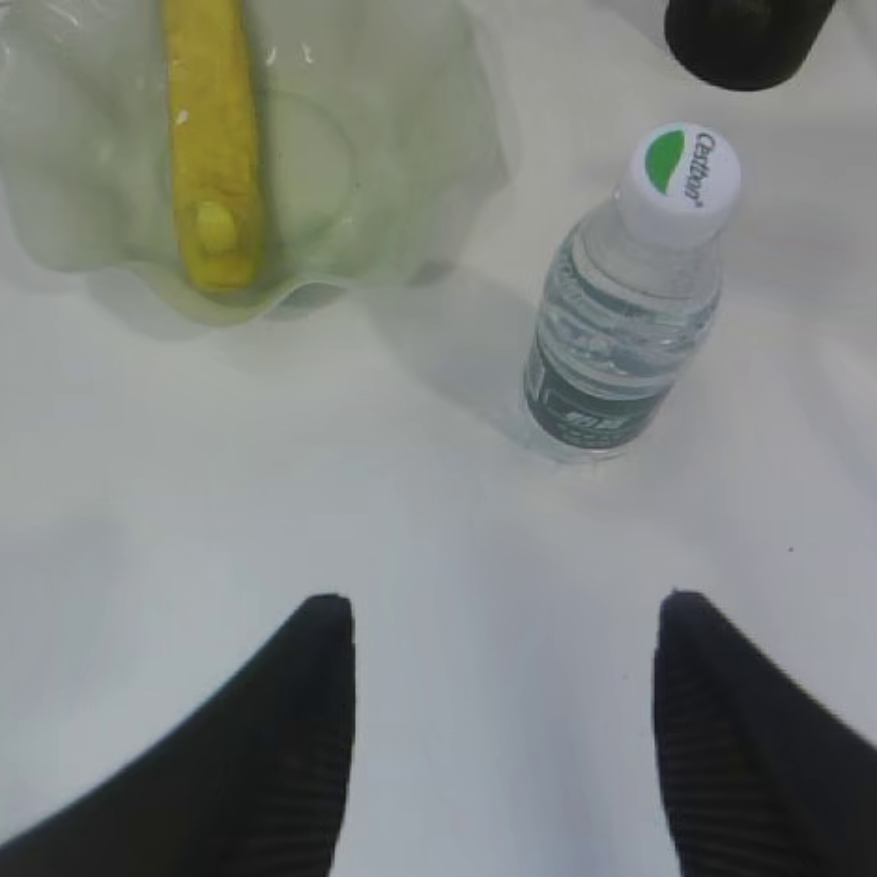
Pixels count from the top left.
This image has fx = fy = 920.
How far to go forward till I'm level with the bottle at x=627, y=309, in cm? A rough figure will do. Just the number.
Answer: 18
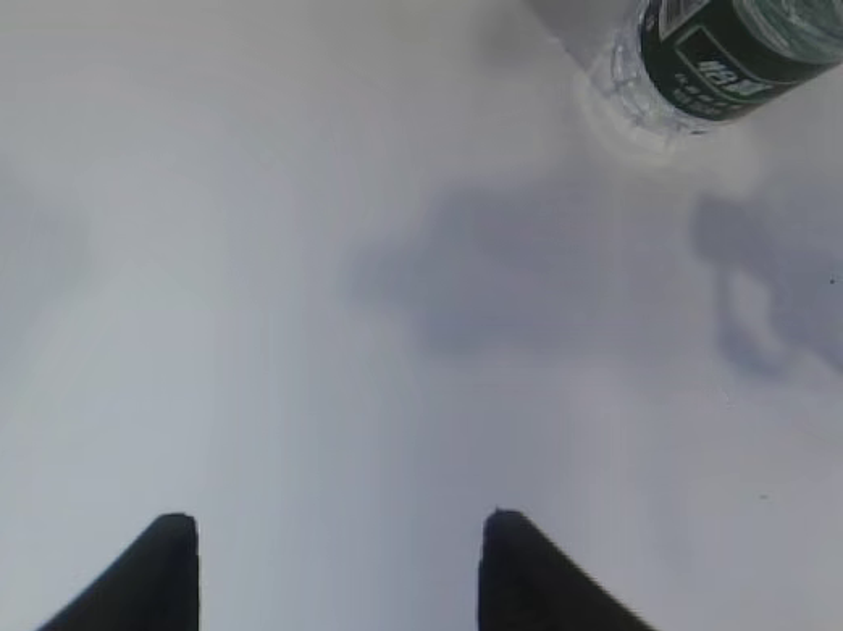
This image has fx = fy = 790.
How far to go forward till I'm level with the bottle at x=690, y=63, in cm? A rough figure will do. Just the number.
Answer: 19
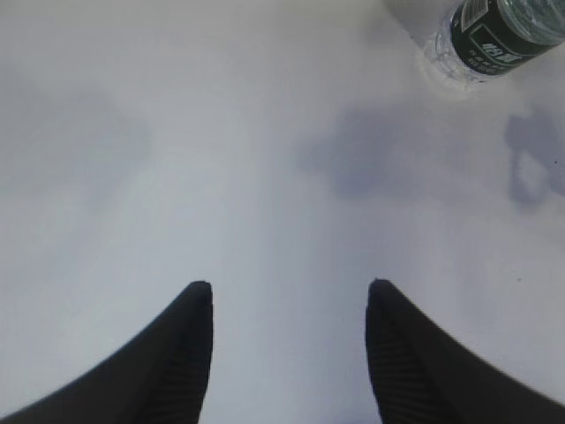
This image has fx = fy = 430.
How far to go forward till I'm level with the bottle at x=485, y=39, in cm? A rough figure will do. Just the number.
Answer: 19
